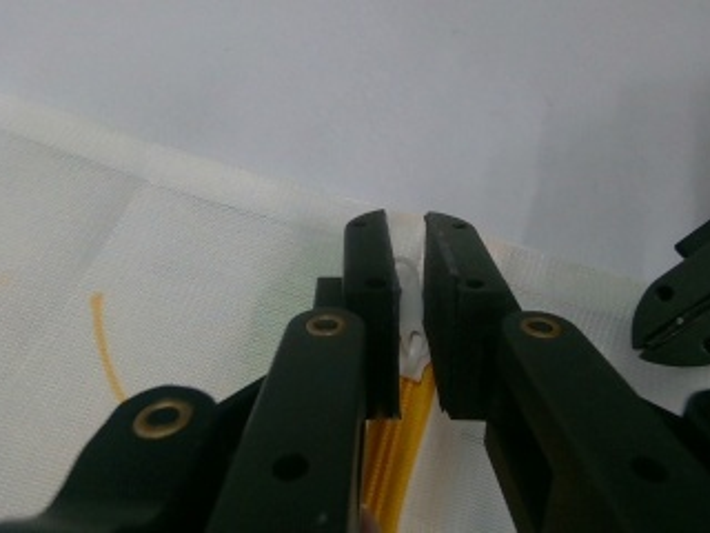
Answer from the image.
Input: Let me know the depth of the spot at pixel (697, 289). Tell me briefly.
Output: Close to 8.6 cm.
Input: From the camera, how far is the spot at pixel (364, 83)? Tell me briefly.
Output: Close to 14.1 cm.
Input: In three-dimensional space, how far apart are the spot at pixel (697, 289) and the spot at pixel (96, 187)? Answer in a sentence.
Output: I get 13.3 cm.
